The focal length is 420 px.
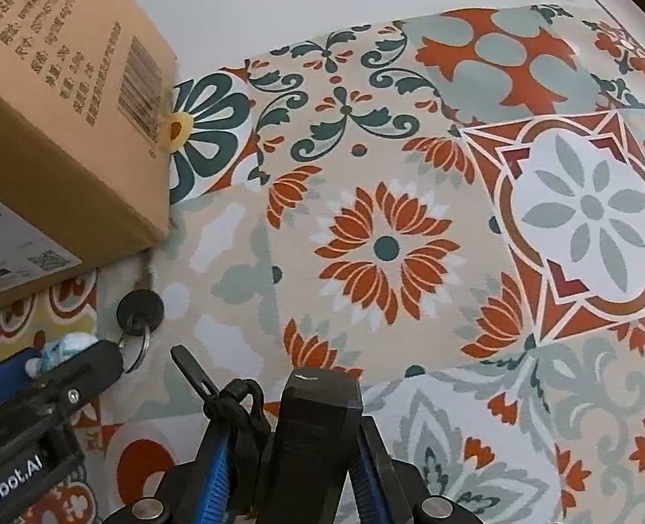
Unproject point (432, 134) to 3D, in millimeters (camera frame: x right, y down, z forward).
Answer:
(47, -56, 169)

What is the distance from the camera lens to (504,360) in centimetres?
13.0

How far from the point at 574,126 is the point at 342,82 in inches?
4.41

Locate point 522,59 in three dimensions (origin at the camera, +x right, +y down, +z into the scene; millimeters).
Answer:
(102, -107, 177)

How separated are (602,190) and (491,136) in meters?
0.053

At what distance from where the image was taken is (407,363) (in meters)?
0.137

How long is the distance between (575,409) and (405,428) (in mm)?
62

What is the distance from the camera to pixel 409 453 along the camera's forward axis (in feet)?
0.410

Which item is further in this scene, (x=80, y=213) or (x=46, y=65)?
(x=80, y=213)

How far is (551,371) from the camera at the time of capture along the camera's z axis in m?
0.124

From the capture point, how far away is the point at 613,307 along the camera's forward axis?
0.127m

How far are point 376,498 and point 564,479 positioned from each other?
0.268ft

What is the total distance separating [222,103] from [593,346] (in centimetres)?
20.3

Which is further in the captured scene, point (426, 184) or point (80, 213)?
point (426, 184)

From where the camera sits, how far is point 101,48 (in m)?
0.138

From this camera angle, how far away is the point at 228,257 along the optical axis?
16.8 centimetres

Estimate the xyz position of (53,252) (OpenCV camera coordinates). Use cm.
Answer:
(-11.4, -0.8, 15.2)

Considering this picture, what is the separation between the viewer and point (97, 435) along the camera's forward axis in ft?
0.492

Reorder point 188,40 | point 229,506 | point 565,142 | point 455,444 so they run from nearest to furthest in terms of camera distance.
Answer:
point 229,506 < point 455,444 < point 565,142 < point 188,40

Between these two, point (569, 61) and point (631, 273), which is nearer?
point (631, 273)

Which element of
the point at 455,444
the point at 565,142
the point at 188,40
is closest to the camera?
the point at 455,444

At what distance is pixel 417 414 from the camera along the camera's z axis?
12.9 cm

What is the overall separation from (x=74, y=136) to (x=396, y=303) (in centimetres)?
12.5
